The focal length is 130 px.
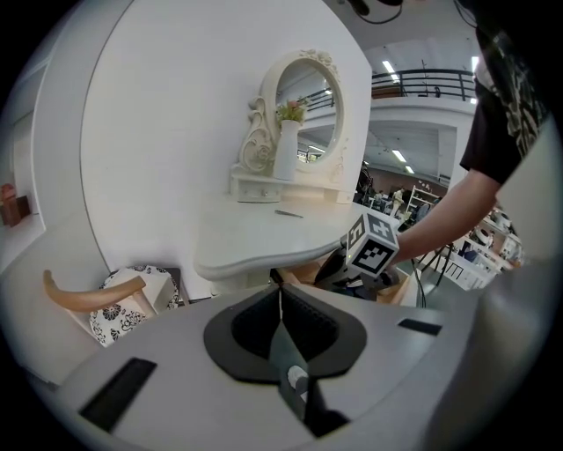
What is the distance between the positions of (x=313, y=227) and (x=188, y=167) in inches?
20.06

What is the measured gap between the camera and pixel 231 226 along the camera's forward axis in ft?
0.925

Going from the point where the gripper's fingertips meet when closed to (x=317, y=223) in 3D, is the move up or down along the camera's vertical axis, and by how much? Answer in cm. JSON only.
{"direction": "up", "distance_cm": 5.4}

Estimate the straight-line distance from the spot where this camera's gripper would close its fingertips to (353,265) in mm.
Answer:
135

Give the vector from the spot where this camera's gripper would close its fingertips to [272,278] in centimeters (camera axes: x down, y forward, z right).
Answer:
(8.2, 19.9, -2.7)

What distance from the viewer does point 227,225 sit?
0.288 metres

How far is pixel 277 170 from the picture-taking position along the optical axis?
1.681 feet

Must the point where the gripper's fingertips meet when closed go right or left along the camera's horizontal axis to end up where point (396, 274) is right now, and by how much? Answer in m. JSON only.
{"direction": "right", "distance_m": 0.230}

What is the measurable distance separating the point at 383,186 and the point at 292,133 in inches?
234.58

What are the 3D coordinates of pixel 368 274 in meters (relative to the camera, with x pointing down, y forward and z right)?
(0.083, 0.186, 0.144)

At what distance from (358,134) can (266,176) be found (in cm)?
80.6

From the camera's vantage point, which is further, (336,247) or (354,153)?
(354,153)

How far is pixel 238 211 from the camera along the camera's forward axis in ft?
1.228

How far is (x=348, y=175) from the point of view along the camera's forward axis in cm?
87.0

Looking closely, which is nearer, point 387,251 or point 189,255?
point 387,251

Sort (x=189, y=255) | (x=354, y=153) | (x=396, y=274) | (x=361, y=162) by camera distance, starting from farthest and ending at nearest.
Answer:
1. (x=361, y=162)
2. (x=354, y=153)
3. (x=189, y=255)
4. (x=396, y=274)

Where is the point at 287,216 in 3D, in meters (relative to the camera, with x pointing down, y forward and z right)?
(-0.022, 0.402, 0.021)

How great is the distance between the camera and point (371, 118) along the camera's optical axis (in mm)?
2102

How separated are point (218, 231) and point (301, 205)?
1.227 feet

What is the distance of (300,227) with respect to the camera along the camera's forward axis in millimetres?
336

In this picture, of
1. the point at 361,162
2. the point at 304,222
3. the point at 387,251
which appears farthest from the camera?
the point at 361,162

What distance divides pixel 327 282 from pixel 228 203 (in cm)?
37.5

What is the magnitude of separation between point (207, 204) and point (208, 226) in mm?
167

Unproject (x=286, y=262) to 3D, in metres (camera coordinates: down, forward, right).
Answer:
(0.070, 0.230, 0.011)

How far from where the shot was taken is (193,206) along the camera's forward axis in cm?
49.8

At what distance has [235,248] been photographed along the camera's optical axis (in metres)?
0.213
